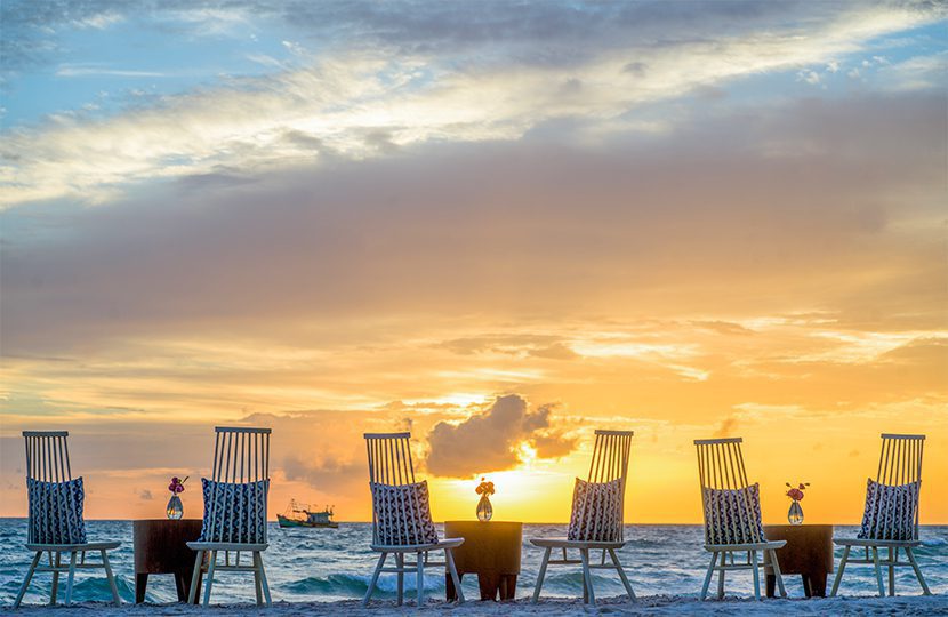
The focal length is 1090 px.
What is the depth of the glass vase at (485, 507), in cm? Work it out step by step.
Endpoints: (484, 494), (484, 522)
Physical size ~ 26.7 cm
Apparent size = 522 - 494 = 28 px
Depth = focal length * physical size / apparent size = 1090 * 26.7 / 28 = 1039.4 cm
